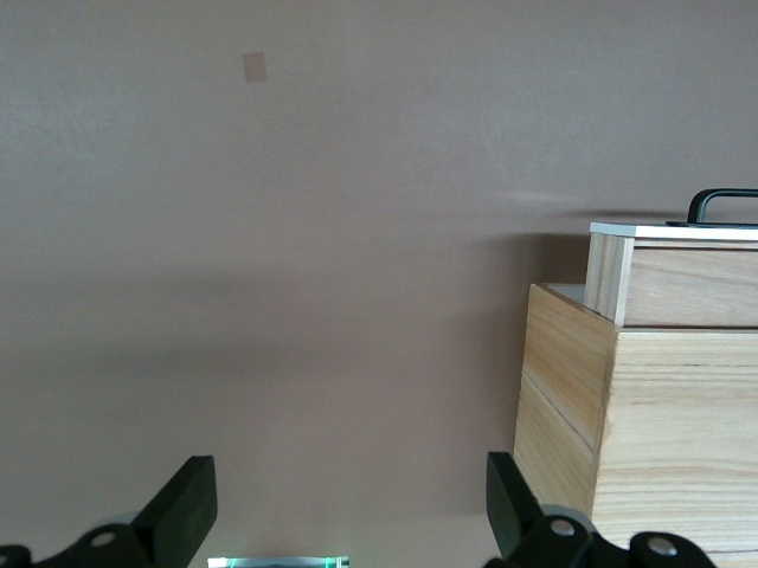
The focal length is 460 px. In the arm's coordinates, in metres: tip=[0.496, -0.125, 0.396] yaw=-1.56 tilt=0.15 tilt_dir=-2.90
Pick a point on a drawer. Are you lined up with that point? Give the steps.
Drawer: pixel (681, 283)
Where the gripper would land: (362, 263)
Offset right in the picture: about 0.317 m
Offset up in the picture: about -0.003 m
Picture right, in the arm's axes = (cos(yaw), sin(yaw)) = (cos(-1.56), sin(-1.56)) = (0.011, -1.000)
Picture up, in the arm's axes = (-sin(yaw), cos(yaw)) = (1.000, 0.011)
Move = offset right * picture right + offset up * picture up = 0.317 * (0.011, -1.000) + (-0.003) * (1.000, 0.011) = (0.000, -0.317) m
New position = tip + move = (0.496, -0.125) + (0.000, -0.317) = (0.496, -0.442) m
Distance to move = sqrt(0.000^2 + (-0.317)^2) = 0.317 m
Lined up (within 0.02 m)? 0.317 >= 0.02, so no
